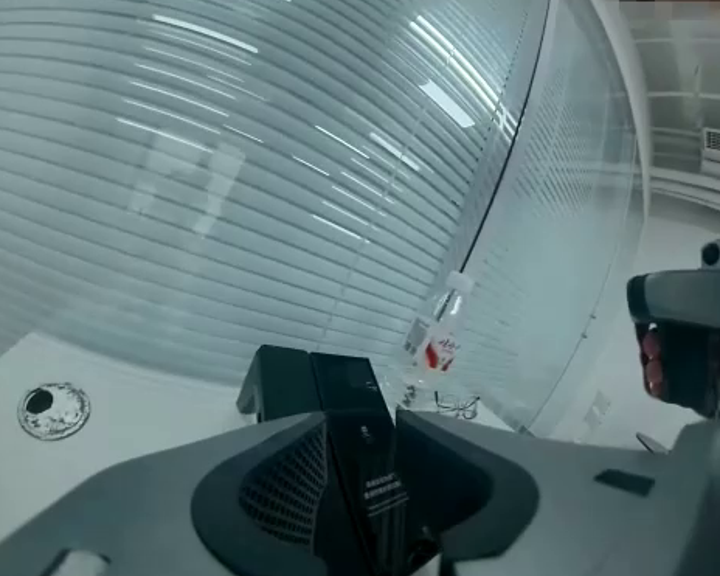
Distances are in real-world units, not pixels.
(1) How far off is the spot at <211, 239> from the spot at <576, 328>? Roughly is fine. Reply in plain English.
Solution: The real-world distance between the spot at <576, 328> and the spot at <211, 239> is approximately 1.21 meters.
(2) How far off is the spot at <564, 301> from the spot at <166, 210>? Roughly is fine. Reply in plain English.
Solution: The real-world distance between the spot at <166, 210> and the spot at <564, 301> is approximately 0.96 meters.
(3) How far off is the spot at <171, 188> from the spot at <353, 447>? Roughly is fine. Reply in plain English.
Solution: The real-world distance between the spot at <353, 447> and the spot at <171, 188> is approximately 0.29 meters.
(4) Is the spot at <211, 239> more remote from the camera than the spot at <399, 154>? Return a boolean.
Solution: false
(5) How far does the camera sit from the spot at <353, 447>? Roughly is fine. Reply in plain English.
Solution: The spot at <353, 447> has a depth from the camera of 0.16 meters.
(6) What's the distance from my viewpoint to the spot at <564, 301>? Roughly is fine. Reply in plain English.
Solution: The z-distance from the camera to the spot at <564, 301> is 0.62 meters.
(7) How far does the spot at <166, 210> lie from the point of view of this shot? Roughly is fine. Reply in plain English.
Solution: The z-distance from the camera to the spot at <166, 210> is 0.19 meters.
